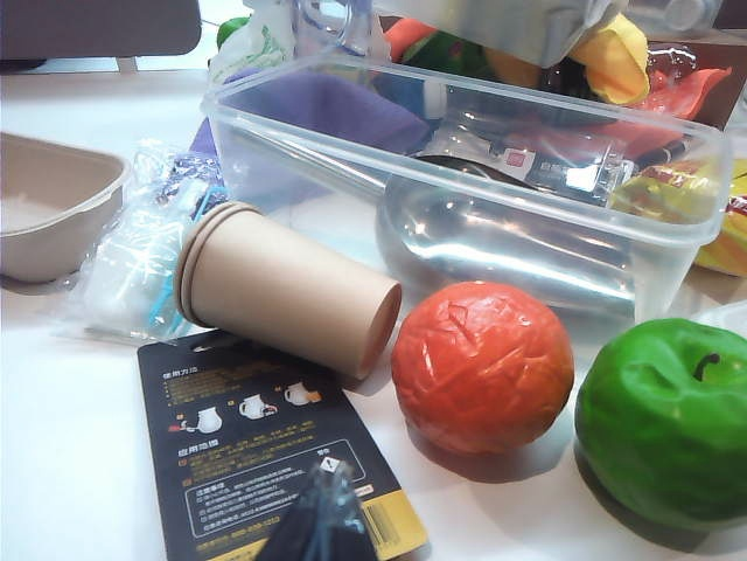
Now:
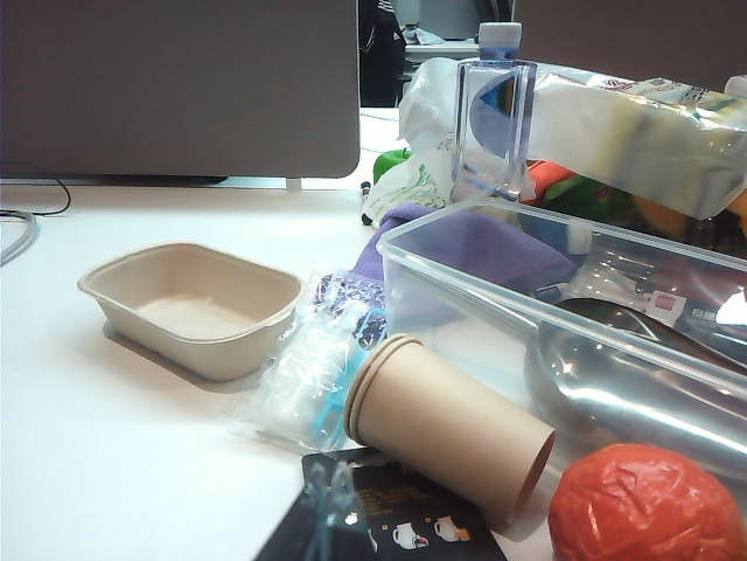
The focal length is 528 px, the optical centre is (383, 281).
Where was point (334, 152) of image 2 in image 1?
[170, 25]
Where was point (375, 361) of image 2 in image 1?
[201, 231]
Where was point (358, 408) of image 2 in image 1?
[189, 284]
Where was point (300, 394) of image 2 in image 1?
[128, 282]
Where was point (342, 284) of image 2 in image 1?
[175, 162]
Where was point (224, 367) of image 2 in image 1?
[38, 265]
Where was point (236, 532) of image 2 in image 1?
[61, 433]
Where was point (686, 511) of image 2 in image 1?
[512, 334]
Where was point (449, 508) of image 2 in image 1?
[301, 375]
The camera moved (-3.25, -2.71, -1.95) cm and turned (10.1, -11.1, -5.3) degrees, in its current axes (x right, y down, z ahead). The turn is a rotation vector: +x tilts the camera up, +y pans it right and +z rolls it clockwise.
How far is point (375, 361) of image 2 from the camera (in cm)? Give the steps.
In image 1: (201, 231)
Lens distortion: small
With the camera's turn undone = (201, 231) rotated by (-10.1, 11.1, 5.3) degrees = (311, 313)
Parallax in x = 311 − 375 = -64 px
Pixels from centre = 311 − 383 = -72 px
Depth = (focal length × move right − pixels from centre × move ahead) ÷ parallax = (528 × (-3.25) − (-72) × (-1.95)) ÷ (-64) = (-1716 − 140.4) ÷ (-64) = -1856.4 ÷ (-64) = 29.0 cm
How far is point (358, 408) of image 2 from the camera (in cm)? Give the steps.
In image 1: (189, 284)
Lens distortion: small
With the camera's turn undone = (189, 284) rotated by (-10.1, 11.1, 5.3) degrees = (293, 363)
Parallax in x = 293 − 358 = -65 px
Pixels from centre = 293 − 383 = -90 px
Depth = (focal length × move right − pixels from centre × move ahead) ÷ parallax = (528 × (-3.25) − (-90) × (-1.95)) ÷ (-65) = (-1716 − 175.5) ÷ (-65) = -1891.5 ÷ (-65) = 29.1 cm
